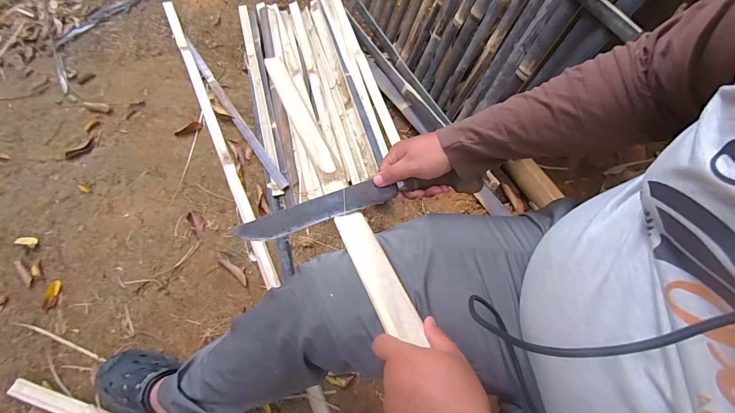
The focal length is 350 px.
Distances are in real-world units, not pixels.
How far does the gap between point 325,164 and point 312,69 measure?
748mm

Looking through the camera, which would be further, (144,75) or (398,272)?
(144,75)

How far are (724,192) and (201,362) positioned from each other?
0.731 metres

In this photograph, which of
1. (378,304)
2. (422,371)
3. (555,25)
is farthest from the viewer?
(555,25)

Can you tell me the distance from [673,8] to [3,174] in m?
1.787

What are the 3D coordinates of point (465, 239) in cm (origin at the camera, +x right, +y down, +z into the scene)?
(12.4, 4.2, 44.9)

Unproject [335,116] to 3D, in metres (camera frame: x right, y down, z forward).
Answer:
(-0.098, -0.276, 1.085)

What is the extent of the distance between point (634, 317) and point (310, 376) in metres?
0.409

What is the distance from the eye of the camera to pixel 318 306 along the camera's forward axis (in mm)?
430

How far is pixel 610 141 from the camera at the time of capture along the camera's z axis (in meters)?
0.401

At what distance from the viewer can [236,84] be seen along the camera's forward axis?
3.961 ft

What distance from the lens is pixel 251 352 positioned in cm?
52.4

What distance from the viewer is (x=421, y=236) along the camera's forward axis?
465 millimetres

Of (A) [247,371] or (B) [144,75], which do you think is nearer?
(A) [247,371]

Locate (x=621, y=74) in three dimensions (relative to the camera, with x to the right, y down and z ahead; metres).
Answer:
(0.275, -0.143, 0.379)

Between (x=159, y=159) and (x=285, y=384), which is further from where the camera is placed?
(x=159, y=159)

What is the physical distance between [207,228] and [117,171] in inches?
13.84

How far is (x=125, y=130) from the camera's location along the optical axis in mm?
1103

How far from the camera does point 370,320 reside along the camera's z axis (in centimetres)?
41.9

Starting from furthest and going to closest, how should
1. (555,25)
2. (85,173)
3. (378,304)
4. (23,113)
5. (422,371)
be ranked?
(23,113)
(85,173)
(555,25)
(378,304)
(422,371)

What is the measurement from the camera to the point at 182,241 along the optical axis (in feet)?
3.030

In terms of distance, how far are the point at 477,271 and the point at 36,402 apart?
0.943 m

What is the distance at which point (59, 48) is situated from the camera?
1273 mm
